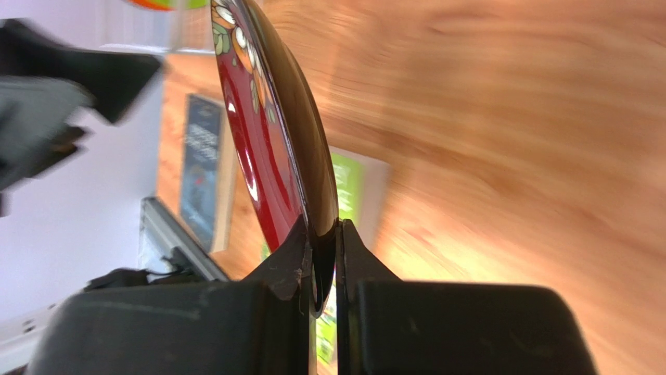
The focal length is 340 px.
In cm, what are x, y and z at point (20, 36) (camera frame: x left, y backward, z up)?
(22.8, -24.6, 11.0)

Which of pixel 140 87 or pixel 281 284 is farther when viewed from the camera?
pixel 140 87

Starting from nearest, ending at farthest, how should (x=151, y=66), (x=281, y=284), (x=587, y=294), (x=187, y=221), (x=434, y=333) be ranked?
(x=434, y=333)
(x=281, y=284)
(x=587, y=294)
(x=151, y=66)
(x=187, y=221)

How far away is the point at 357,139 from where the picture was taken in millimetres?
307

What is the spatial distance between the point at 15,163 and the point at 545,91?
0.309m

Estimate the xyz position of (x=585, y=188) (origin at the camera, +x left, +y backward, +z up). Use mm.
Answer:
(-146, -188, -1)

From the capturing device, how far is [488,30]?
0.724ft

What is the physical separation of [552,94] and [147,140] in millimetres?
745

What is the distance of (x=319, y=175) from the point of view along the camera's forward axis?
0.374 feet

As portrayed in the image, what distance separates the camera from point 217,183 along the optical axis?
0.461 metres

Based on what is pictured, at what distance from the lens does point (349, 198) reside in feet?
0.913

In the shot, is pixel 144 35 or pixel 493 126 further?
pixel 144 35

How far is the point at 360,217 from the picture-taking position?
10.88 inches

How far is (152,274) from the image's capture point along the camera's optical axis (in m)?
0.544

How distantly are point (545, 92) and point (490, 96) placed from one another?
0.032 meters

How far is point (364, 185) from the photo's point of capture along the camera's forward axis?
0.270m
